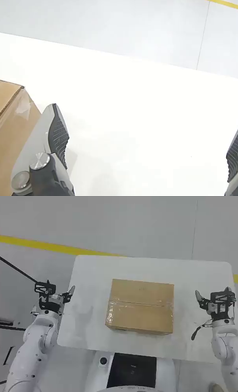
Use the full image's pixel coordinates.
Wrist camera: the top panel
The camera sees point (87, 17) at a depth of 156.3 cm.
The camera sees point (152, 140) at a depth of 35.1 cm.
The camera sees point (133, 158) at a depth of 33.5 cm.
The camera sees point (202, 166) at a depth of 32.5 cm.
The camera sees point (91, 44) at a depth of 139.4 cm.
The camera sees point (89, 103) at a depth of 39.4 cm.
